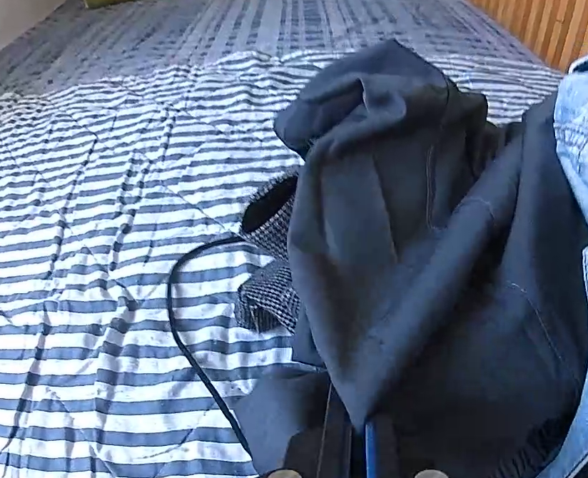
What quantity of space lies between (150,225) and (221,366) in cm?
16.3

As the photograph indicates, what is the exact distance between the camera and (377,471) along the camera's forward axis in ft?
0.26

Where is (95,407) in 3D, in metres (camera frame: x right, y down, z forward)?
(-0.138, 0.109, 0.263)

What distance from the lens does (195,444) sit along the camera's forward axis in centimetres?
24.5

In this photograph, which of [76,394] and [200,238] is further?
[200,238]

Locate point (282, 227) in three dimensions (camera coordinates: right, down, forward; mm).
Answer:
(-6, -6, 220)

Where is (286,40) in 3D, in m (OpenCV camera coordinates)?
(-0.022, -0.348, 0.722)

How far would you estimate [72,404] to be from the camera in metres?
0.27

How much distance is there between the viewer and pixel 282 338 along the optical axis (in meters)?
0.30

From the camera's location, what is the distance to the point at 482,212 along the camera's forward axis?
0.529 feet

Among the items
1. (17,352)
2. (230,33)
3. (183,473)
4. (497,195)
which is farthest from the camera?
(230,33)

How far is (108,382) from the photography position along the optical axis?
27.6cm

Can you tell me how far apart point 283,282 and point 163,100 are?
0.41 metres

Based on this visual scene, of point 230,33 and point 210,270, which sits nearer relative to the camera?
point 210,270

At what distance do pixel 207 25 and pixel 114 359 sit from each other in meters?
0.76

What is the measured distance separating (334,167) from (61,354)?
24.9cm

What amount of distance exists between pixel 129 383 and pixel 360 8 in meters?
0.90

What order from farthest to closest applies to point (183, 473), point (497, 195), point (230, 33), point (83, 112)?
point (230, 33)
point (83, 112)
point (183, 473)
point (497, 195)

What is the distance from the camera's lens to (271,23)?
80.6cm

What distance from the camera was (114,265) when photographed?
0.36 metres

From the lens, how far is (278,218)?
0.724 feet

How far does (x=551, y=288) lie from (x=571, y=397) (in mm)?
43

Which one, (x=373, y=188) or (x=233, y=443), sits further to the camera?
(x=233, y=443)
